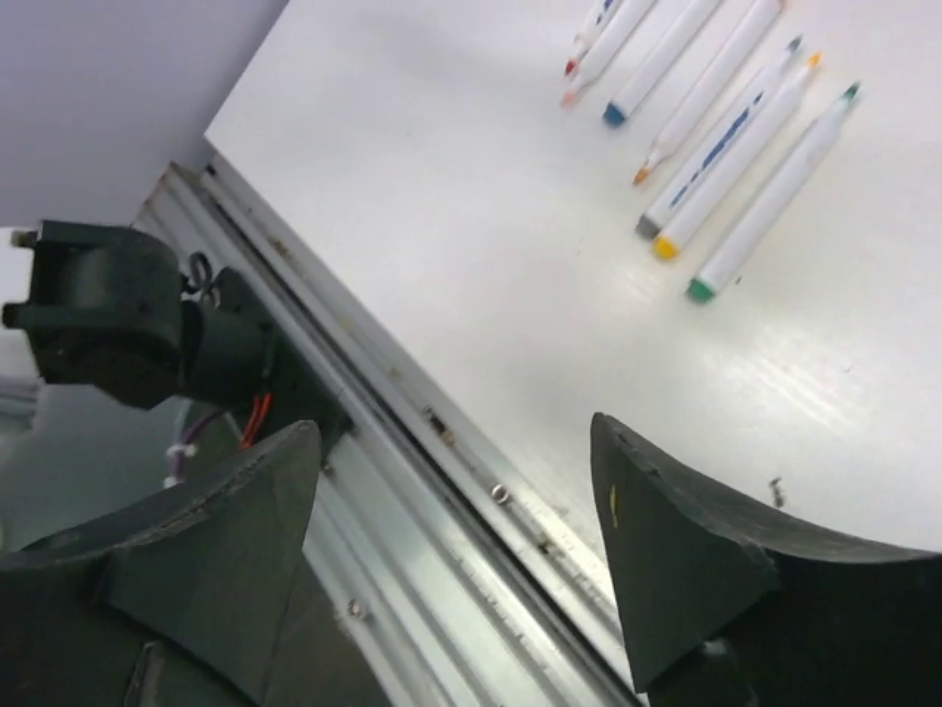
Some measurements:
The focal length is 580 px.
For the bright green cap at (698,290), what's the left/right correction for the gripper (cm)? Answer in a sentence.
=> In the left-right direction, the bright green cap at (698,290) is displaced from the claw by 10.6 cm right.
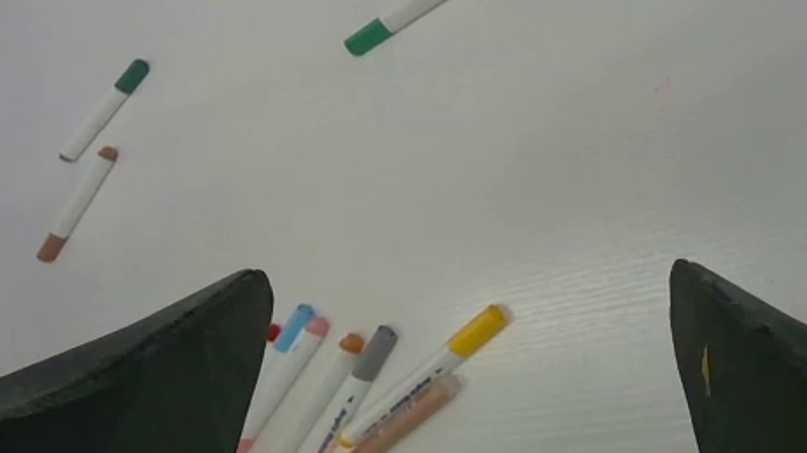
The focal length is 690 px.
For the short dark green plastic cap at (373,34), what's the left/right correction for the gripper (cm)? Answer in a sentence.
=> In the left-right direction, the short dark green plastic cap at (373,34) is displaced from the claw by 6.3 cm left.
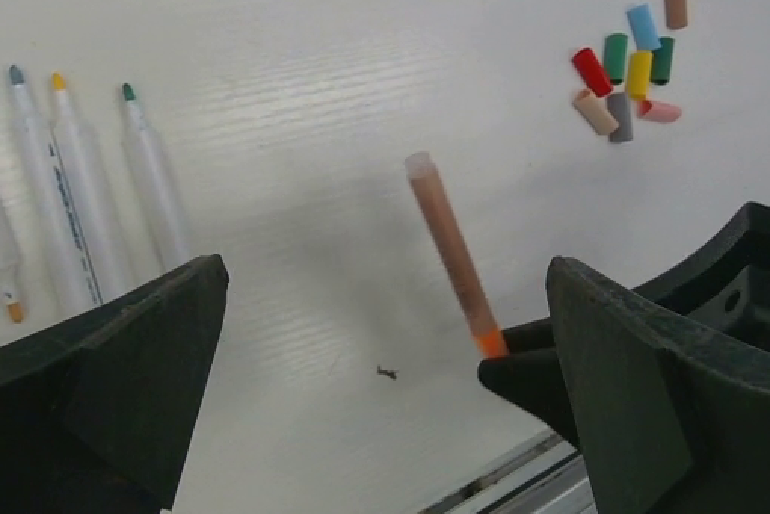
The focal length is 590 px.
For the white-barrelled pen at (154,180), what's the left/right correction for the gripper (cm)? Answer in a sentence.
=> In the left-right direction, the white-barrelled pen at (154,180) is displaced from the claw by 9.7 cm left.
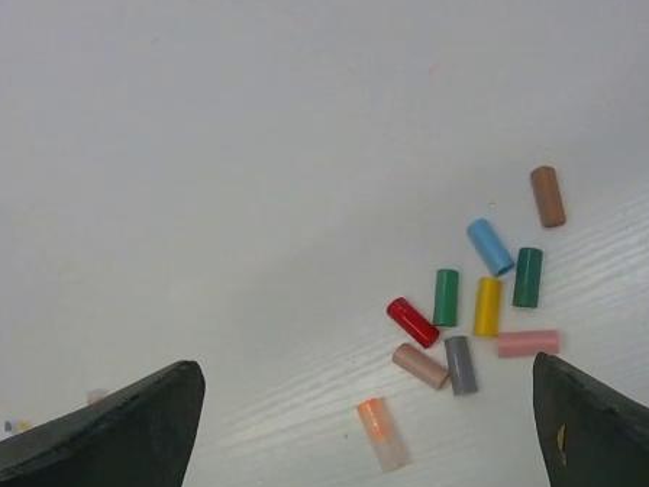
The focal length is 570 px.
For the small green pen cap at (525,296), what's the left/right correction for the gripper (cm)? Answer in a sentence.
=> In the left-right direction, the small green pen cap at (525,296) is displaced from the claw by 7.7 cm right.
